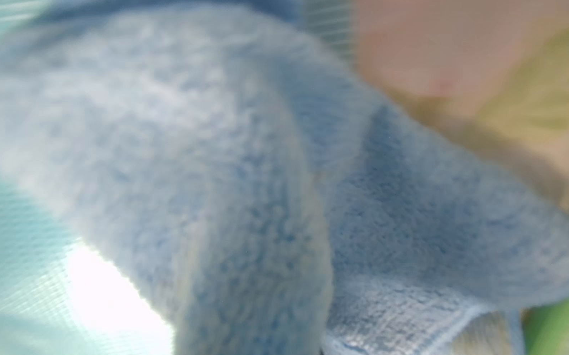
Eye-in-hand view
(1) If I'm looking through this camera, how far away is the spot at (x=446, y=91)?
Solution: 8.0 cm
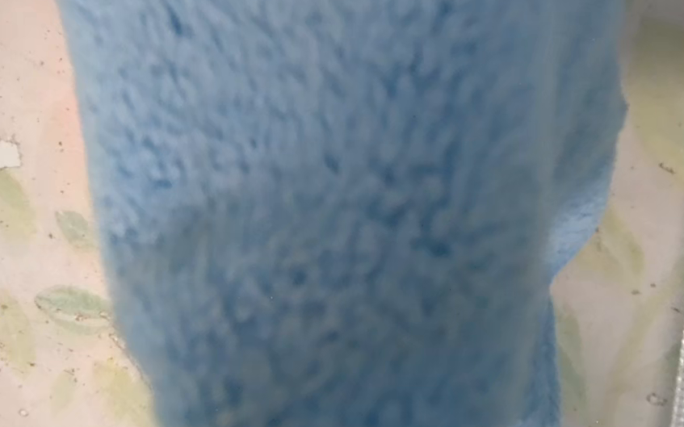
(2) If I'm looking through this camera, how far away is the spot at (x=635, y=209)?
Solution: 16.4 cm
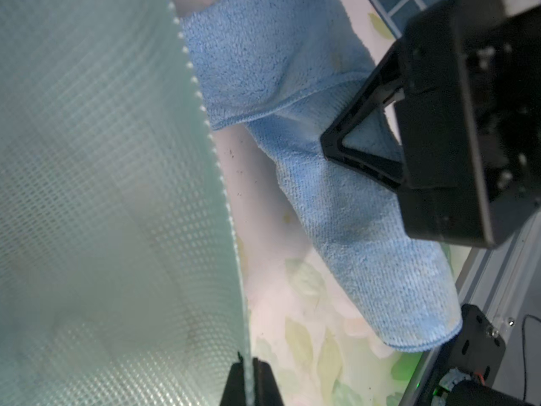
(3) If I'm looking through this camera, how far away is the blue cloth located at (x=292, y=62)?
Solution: 15.0 cm
